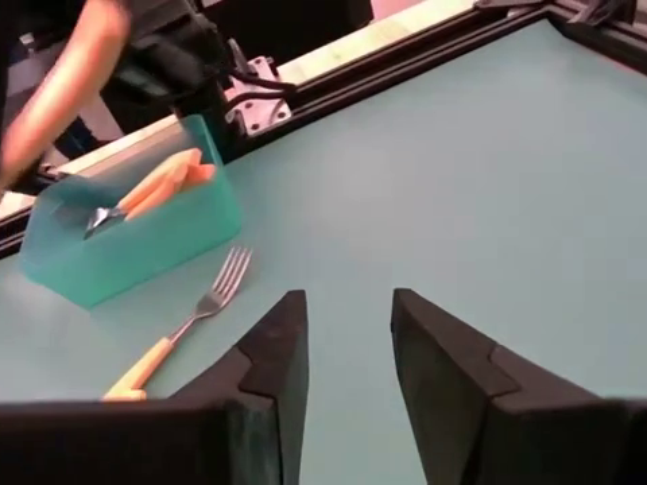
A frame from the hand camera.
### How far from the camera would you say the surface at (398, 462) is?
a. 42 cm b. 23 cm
b

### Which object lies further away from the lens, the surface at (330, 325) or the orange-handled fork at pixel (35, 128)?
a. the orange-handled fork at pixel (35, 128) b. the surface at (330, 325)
b

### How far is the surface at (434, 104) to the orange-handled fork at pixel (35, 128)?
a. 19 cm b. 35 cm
b

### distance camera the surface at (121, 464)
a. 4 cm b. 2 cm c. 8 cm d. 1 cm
a

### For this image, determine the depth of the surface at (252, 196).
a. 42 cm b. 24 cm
a

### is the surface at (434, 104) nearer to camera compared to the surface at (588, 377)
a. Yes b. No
b

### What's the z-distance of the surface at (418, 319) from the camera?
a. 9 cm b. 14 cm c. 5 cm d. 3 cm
a

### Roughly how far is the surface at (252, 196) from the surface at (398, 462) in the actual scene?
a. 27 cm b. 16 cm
a

